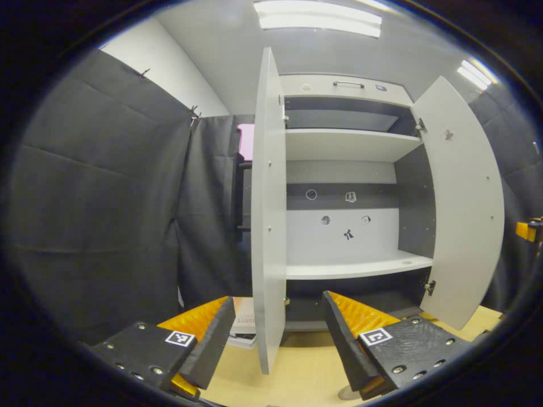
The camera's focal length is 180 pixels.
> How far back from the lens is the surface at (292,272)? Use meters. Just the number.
0.449
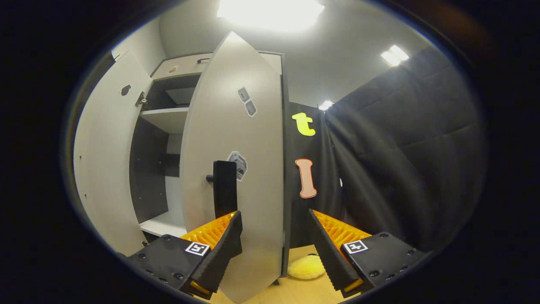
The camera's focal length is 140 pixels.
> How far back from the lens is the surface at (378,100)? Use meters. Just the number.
0.701
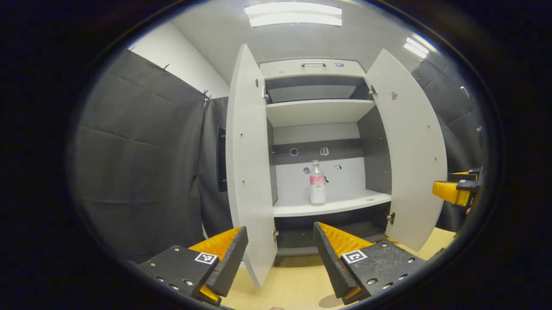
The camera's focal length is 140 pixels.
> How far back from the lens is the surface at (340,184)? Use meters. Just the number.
0.647
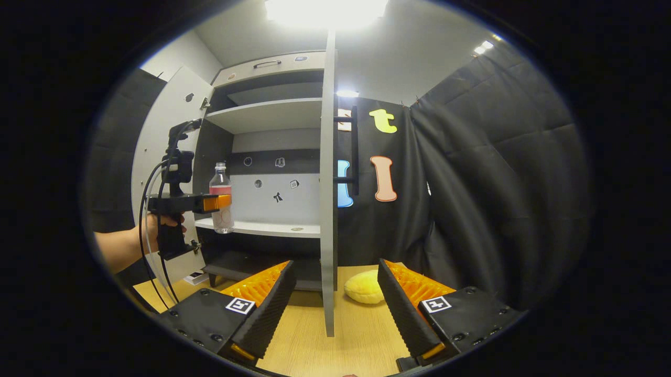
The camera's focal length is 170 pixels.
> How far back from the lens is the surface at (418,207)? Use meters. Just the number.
1.007
